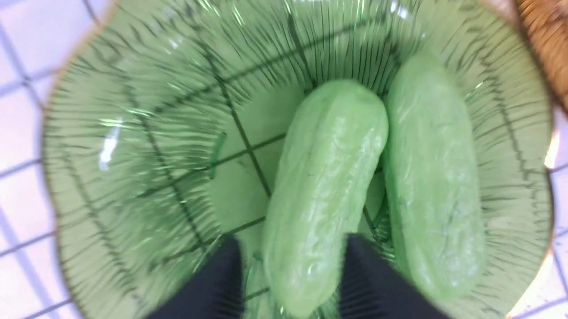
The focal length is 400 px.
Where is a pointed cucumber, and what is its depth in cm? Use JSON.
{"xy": [324, 191], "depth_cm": 18.3}
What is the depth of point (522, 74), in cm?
21.0
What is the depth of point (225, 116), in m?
0.217
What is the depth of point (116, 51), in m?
0.191
